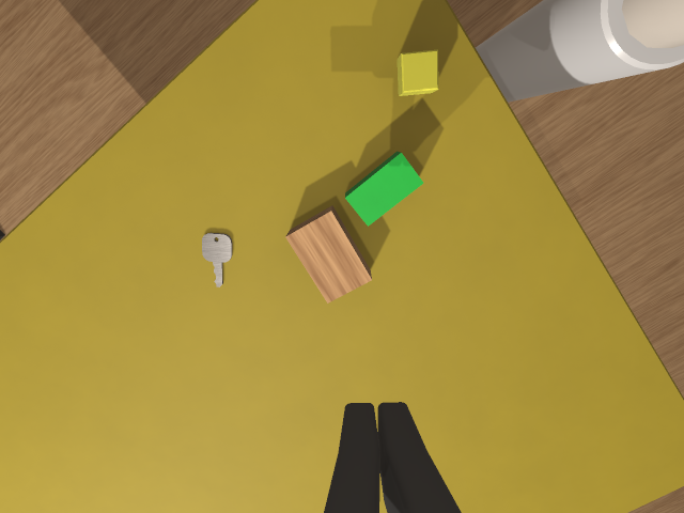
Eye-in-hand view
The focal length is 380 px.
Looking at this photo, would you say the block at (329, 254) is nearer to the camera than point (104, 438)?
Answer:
yes
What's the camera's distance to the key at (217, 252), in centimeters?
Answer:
33.1
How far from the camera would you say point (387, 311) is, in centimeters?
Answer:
34.8
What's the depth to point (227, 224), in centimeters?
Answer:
32.6
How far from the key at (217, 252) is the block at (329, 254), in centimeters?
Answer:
10.1
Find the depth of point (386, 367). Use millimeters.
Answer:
366
